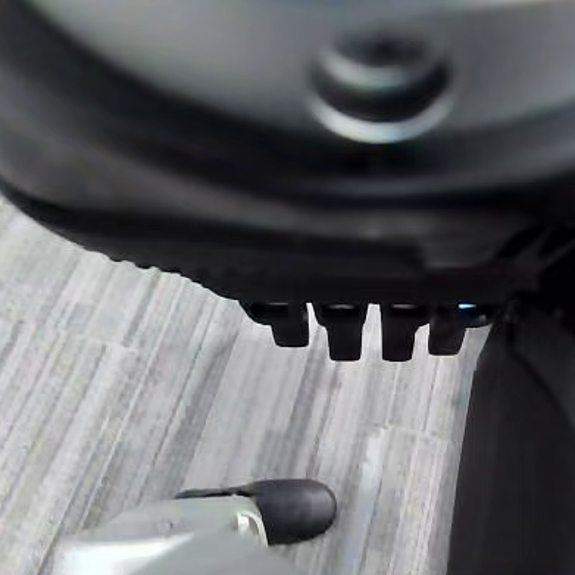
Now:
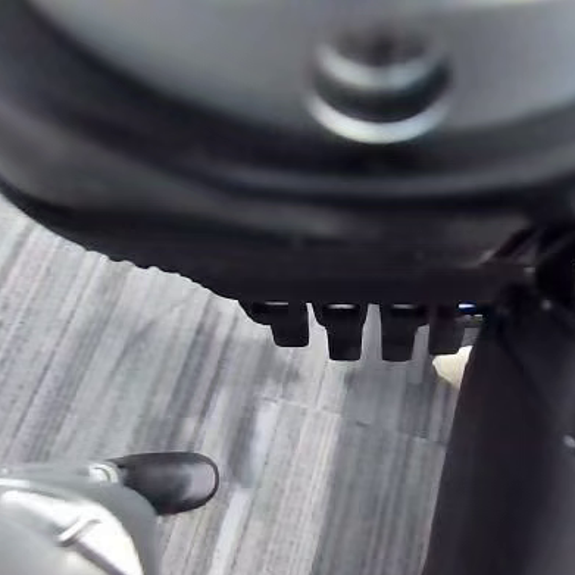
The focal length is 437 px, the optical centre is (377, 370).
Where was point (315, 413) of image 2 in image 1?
[424, 439]
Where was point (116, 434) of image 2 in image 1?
[242, 461]
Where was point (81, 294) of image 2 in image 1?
[206, 329]
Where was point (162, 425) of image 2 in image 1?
[282, 452]
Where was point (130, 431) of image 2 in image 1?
[253, 458]
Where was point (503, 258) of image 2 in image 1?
on the gripper
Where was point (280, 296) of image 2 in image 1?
on the gripper
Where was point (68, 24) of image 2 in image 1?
on the gripper
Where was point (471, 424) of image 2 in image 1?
on the gripper
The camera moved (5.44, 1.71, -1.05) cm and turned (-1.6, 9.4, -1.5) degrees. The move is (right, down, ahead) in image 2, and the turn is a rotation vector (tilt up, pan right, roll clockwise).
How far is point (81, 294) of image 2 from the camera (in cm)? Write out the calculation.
Same point in image 1: (206, 329)
Lens distortion: small
Corrected for the turn = (206, 329) rotated by (1.6, -9.4, 1.5) degrees = (117, 307)
Disparity in x = 117 - 81 = 36 px
Pixels from centre = 117 - 377 = -260 px
Depth = (focal length · move right - pixels from centre · move ahead) / disparity = (437 · 5.44 - (-260) · (-1.05)) / 36 = (2377.28 - 273) / 36 = 2104.28 / 36 = 58.5 cm
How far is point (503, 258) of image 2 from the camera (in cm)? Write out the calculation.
Same point in image 1: it moves with the camera, so can't triangulate
Depth ≈ 6.1 cm
